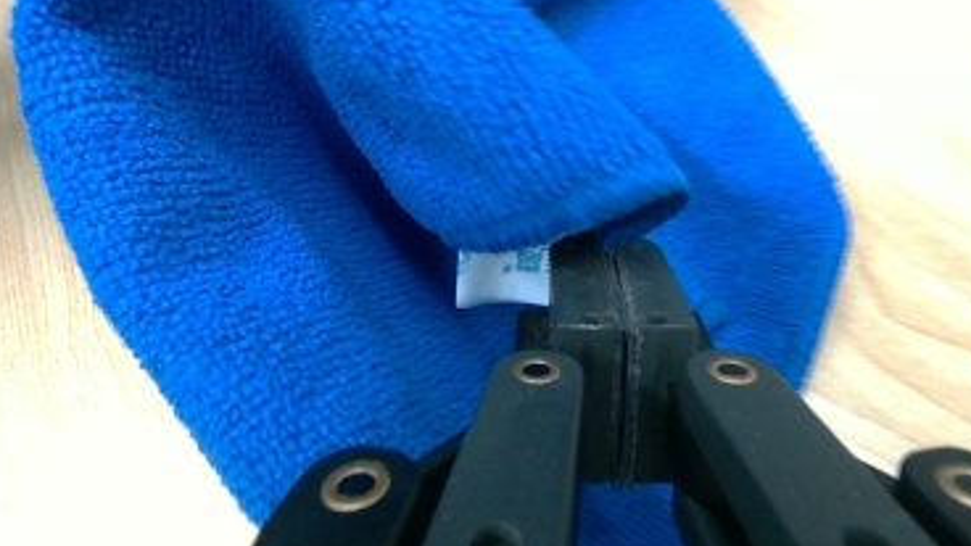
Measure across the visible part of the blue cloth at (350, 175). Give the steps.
True size ≈ 15.2 cm
Endpoints: (75, 245), (760, 71)
Apparent size = √((760 - 75)² + (245 - 71)²) = 707 px
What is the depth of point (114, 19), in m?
0.090
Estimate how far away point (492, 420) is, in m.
0.060
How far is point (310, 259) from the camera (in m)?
0.102
